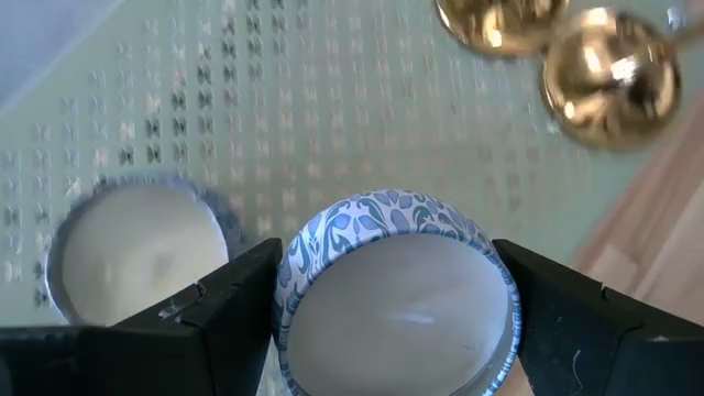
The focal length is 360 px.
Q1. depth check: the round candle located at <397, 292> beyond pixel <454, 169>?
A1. no

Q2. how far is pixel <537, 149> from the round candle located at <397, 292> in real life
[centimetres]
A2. roughly 28.8 centimetres

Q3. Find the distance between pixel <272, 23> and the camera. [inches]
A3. roughly 12.0 inches

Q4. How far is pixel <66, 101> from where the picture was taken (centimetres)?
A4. roughly 28.5 centimetres

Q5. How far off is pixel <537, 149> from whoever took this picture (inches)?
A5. roughly 12.6 inches

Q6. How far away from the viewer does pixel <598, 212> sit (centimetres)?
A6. roughly 32.0 centimetres

